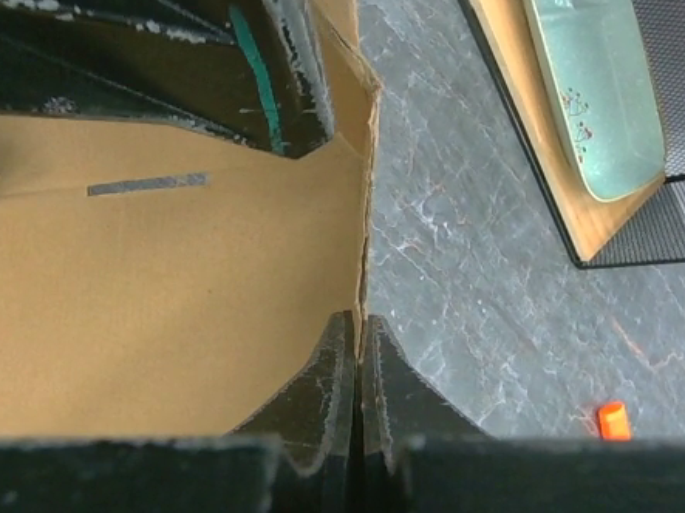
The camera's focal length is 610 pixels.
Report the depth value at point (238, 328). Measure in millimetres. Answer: The estimated depth of point (238, 328) from the camera is 182 mm.
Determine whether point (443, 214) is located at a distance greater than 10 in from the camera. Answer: Yep.
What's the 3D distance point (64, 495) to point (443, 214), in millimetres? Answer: The actual distance between point (64, 495) and point (443, 214) is close to 383 mm.
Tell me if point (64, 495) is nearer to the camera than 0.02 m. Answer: Nope.
